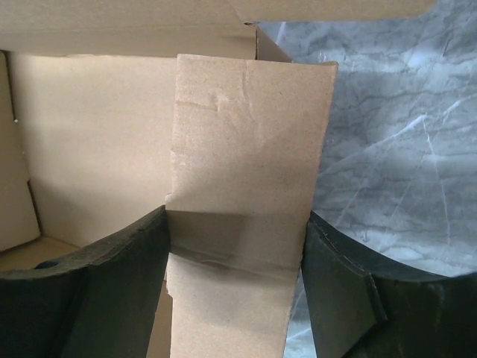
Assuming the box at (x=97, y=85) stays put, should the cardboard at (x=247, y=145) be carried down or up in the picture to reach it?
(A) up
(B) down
(A)
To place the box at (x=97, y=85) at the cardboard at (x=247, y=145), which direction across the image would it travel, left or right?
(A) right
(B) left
(A)
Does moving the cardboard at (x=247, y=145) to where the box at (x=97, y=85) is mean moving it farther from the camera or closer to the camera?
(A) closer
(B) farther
(B)
